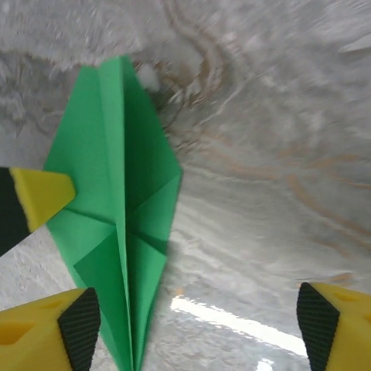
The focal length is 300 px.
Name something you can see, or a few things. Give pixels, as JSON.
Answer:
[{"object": "paper plane", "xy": [117, 201]}]

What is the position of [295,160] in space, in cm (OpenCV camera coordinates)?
(5.1, -1.2, 13.9)

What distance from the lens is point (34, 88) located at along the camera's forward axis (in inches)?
9.56

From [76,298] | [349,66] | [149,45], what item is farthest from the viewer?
[149,45]

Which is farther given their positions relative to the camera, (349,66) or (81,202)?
(81,202)

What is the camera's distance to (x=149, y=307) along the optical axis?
17.4 cm

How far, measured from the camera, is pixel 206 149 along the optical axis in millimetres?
163

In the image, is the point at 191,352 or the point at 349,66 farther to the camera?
the point at 191,352

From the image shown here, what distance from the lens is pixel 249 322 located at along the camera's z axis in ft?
0.49

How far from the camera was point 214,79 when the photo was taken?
162 millimetres

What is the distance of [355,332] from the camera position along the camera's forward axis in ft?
0.20

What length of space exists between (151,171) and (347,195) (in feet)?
0.34

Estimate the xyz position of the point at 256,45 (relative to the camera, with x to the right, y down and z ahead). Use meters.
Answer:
(0.036, -0.071, 0.150)

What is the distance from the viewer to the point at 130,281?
7.02 inches

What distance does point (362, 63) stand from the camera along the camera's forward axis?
0.13 m

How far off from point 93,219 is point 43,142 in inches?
3.52

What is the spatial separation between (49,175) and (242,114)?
0.372 feet

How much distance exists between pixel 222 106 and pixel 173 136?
0.110 feet
